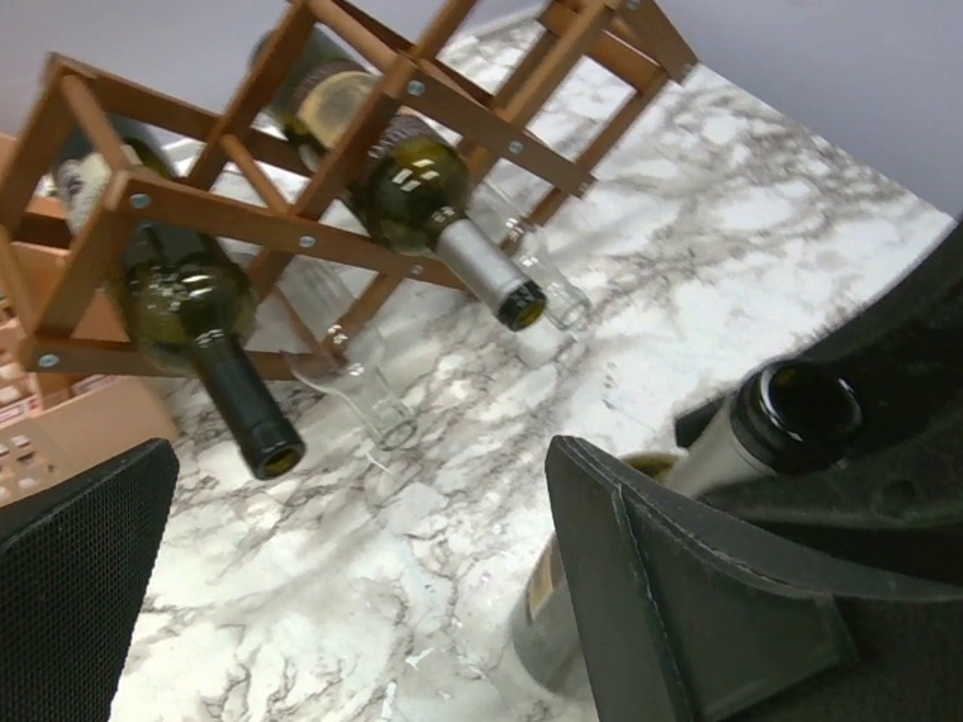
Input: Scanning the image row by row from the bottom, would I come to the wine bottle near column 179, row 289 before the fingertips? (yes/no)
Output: No
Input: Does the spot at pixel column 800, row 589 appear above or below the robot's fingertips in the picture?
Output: Below
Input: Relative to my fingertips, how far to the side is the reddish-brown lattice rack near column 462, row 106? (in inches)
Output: 2.0 inches right
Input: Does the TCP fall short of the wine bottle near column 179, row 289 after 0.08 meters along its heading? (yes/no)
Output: Yes
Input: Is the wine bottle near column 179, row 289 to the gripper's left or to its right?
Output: Left
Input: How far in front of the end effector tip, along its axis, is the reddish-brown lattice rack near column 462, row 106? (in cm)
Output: Approximately 27.3 centimeters
